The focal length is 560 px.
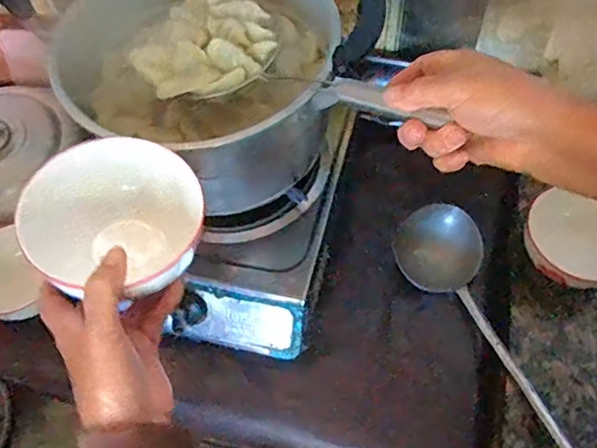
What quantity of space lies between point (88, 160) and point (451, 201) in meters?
0.49

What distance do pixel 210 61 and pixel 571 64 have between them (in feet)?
1.68

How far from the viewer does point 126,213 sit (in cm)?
45.5

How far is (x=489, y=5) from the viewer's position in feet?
2.36

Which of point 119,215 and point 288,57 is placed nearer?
point 119,215

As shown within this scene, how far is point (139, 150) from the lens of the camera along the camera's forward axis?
456 mm

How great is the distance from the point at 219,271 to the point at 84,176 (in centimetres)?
26.2

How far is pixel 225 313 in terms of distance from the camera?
69.0cm

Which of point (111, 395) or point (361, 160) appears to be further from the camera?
point (361, 160)

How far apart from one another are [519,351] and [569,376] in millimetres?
62

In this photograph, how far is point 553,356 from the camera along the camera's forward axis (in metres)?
0.67

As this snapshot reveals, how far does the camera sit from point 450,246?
0.75m

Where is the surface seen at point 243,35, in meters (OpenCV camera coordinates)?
(-0.056, -0.192, 0.575)

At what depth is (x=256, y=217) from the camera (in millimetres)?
715

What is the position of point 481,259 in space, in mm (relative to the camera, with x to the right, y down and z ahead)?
(240, 46, 733)

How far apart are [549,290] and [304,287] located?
0.31 metres

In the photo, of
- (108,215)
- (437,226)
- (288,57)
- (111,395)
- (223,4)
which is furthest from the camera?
(437,226)

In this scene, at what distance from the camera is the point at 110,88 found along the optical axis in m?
0.64

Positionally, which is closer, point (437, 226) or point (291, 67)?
point (291, 67)

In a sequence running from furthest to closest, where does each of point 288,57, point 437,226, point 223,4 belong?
point 437,226 > point 288,57 > point 223,4

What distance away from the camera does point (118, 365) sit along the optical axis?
0.37m

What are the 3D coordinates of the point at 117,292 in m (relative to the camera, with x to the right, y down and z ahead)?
(-0.119, 0.045, 0.380)

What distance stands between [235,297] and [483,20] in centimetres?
48.7
